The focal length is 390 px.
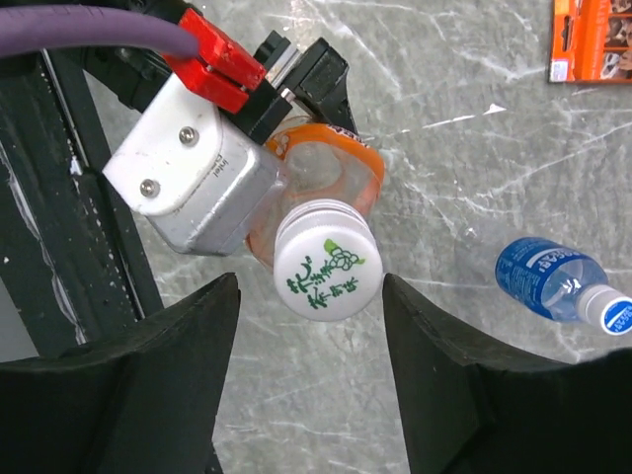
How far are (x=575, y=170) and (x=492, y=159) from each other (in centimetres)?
11.0

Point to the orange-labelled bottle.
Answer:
(331, 177)

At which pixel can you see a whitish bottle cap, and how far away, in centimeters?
(328, 259), 10.2 centimeters

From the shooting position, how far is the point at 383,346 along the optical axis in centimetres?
49.2

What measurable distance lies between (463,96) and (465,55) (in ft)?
0.14

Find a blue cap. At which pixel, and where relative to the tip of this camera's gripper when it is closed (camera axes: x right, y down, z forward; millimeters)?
[617,314], offset (212, 38, 121)

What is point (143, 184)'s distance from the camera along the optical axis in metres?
0.12

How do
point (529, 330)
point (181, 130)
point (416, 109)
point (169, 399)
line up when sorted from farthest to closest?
point (529, 330)
point (416, 109)
point (181, 130)
point (169, 399)

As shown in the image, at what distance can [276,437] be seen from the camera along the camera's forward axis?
506mm

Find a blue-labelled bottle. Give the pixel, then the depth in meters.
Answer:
(548, 279), 0.310 meters

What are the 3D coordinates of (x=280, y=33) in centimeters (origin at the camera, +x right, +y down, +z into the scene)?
(-4.3, -20.4, 39.1)

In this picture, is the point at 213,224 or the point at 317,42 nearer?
the point at 213,224

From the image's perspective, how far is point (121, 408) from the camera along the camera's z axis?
0.215 ft

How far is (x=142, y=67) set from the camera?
166 mm

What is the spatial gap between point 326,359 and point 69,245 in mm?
321

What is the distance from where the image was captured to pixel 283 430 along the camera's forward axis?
504 millimetres

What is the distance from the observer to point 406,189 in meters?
0.45

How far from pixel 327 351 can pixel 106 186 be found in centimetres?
31.7

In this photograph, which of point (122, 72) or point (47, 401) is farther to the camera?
point (122, 72)

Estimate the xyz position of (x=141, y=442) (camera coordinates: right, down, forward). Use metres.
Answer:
(-0.035, 0.040, 0.074)

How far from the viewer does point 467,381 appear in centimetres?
6.1
